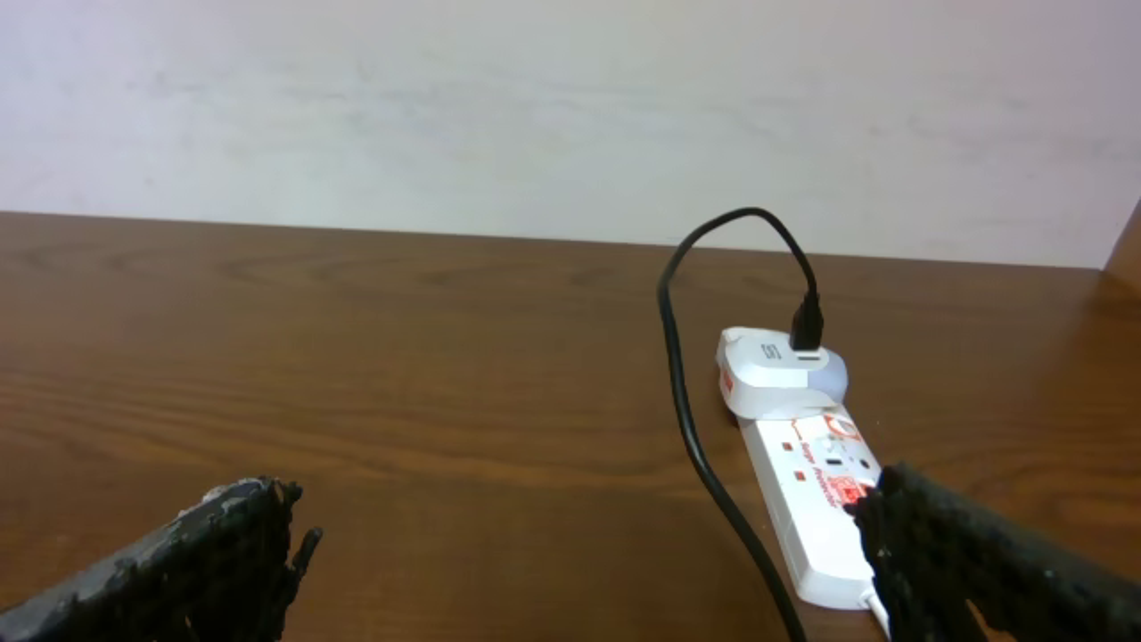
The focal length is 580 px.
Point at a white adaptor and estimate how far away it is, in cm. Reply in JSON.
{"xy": [781, 384], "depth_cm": 33.1}
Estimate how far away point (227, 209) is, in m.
0.620
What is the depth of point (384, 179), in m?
0.598
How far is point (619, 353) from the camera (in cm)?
43.9
